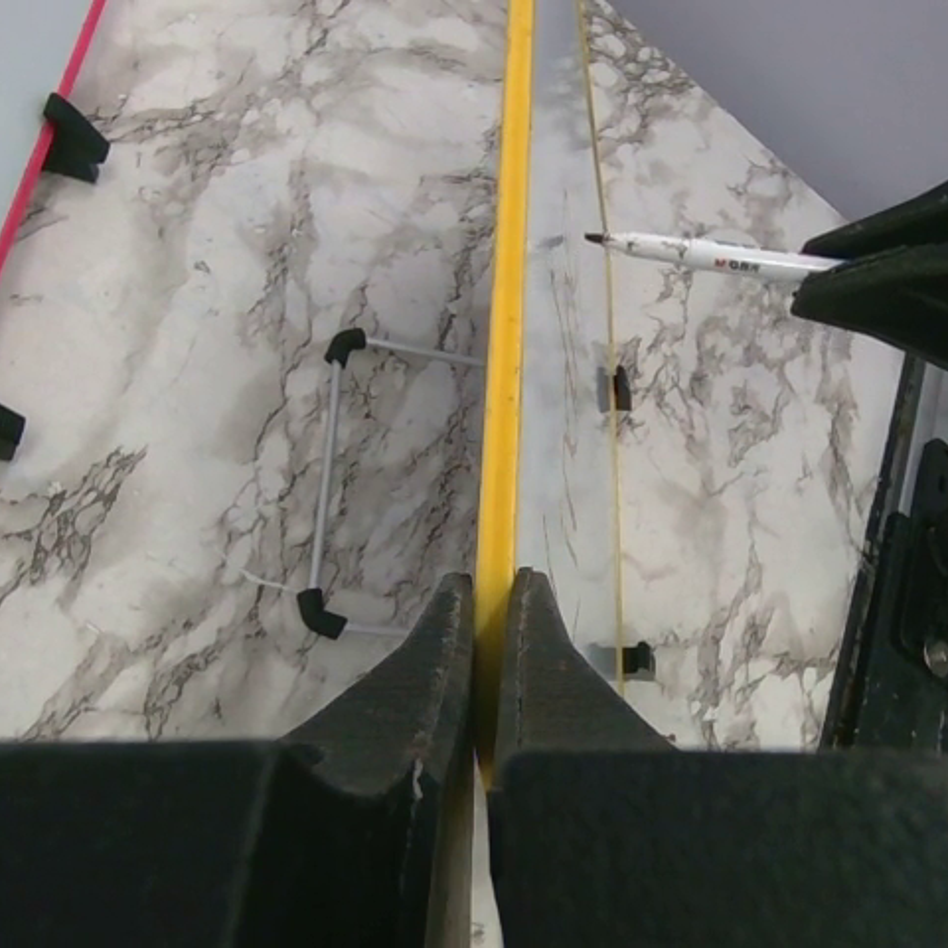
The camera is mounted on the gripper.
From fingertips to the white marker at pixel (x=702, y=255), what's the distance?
178 mm
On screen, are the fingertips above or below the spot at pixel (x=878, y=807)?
above
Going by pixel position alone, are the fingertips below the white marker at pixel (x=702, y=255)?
yes
